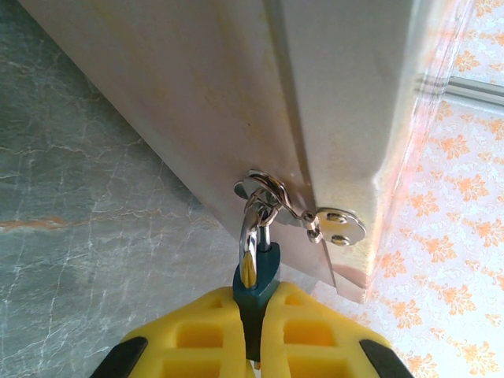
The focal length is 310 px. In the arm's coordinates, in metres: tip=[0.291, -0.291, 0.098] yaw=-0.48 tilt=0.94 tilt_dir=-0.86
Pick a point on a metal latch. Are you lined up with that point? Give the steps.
Metal latch: pixel (339, 226)
Where the gripper would land if it went straight down: (97, 190)
Gap right in the image ~ 0.019 m
Gap up in the image ~ 0.029 m (measured parallel to the ground, though from here the point appears below the landing spot)
Image right, in the arm's axes = (cos(yaw), sin(yaw)) = (cos(-0.48), sin(-0.48)) = (0.887, -0.462)
Image up, in the arm's axes = (-sin(yaw), cos(yaw)) = (0.462, 0.887)
Move = gap right * image right + gap up * image up = 0.019 * (0.887, -0.462) + 0.029 * (0.462, 0.887) = (0.030, 0.017) m
New position = tip + move = (0.291, -0.291) + (0.030, 0.017) = (0.321, -0.274) m
Distance to move = sqrt(0.030**2 + 0.017**2) = 0.034 m
Lined up (within 0.02 m)? 0.034 >= 0.02, so no
